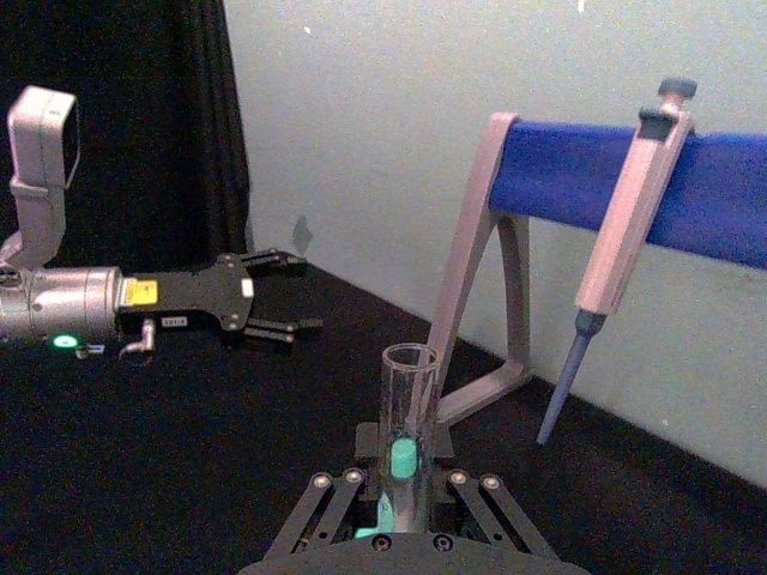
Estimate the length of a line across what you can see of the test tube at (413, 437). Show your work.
Actual span: about 1.6 cm
Edges: (379, 436), (432, 439)
Span in pixels = sqrt((432 - 379)^2 + (439 - 436)^2) = 53 px
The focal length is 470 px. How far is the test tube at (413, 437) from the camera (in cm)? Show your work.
Distance = focal length * actual span / span in pixels = 470 * 1.6 / 53 = 14.2 cm
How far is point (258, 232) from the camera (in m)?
1.01
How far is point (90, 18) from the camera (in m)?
0.79
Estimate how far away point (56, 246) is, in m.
0.30
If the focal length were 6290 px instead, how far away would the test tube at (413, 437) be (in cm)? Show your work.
Distance = focal length * actual span / span in pixels = 6290 * 1.6 / 53 = 189.9 cm
